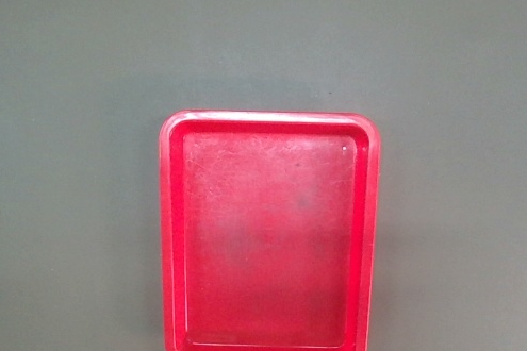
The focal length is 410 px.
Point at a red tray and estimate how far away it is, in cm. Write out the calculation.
Pixel: (268, 118)
Edge pixels: (161, 240), (375, 244)
Span in the image = √((375 - 161)² + (244 - 240)²) = 214 px
Real span ≈ 26.7 cm
Depth = focal length · real span / span in the image = 410 · 26.7 / 214 = 51.2 cm
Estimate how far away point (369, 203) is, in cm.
50.2
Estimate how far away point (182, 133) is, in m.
0.509
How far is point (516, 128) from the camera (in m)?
0.509
